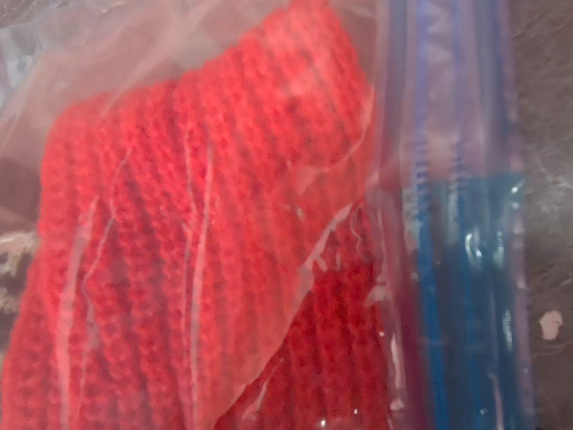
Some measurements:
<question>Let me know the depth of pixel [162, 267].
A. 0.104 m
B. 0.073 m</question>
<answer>A</answer>
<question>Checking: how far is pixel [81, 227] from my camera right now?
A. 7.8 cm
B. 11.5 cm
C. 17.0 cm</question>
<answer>B</answer>
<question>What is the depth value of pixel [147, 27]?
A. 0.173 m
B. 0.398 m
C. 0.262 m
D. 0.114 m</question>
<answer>A</answer>
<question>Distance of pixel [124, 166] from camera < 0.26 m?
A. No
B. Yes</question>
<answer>B</answer>
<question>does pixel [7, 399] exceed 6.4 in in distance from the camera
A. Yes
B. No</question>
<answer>B</answer>
